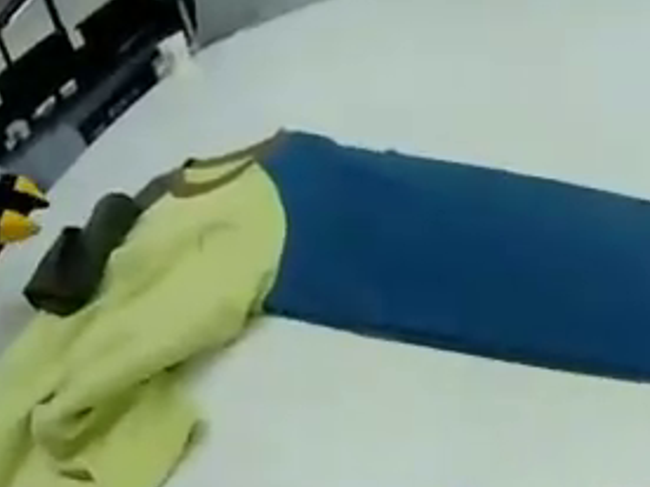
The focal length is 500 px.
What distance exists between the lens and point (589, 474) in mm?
137

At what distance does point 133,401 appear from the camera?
0.255m

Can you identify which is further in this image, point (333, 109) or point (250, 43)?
point (250, 43)

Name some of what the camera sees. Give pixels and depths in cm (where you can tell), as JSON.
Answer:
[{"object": "garment", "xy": [125, 337]}, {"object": "template", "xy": [597, 290], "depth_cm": 18.7}]

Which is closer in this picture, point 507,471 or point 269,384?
point 507,471

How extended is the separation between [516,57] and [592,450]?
1.239 feet

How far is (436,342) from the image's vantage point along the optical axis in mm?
210

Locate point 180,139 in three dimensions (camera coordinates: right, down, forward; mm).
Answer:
(-197, -132, 629)

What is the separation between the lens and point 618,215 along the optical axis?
213 mm

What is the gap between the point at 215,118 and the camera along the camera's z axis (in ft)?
2.050

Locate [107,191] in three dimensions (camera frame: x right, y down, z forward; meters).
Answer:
(-0.299, -0.070, 0.622)

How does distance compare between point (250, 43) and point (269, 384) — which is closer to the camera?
point (269, 384)

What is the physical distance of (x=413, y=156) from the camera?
33.3 centimetres

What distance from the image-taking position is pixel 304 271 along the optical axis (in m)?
0.283

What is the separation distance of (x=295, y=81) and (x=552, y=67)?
1.074ft

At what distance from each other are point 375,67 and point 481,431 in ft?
1.462

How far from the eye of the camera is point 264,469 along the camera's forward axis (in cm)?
20.2

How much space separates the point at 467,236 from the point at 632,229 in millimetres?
84
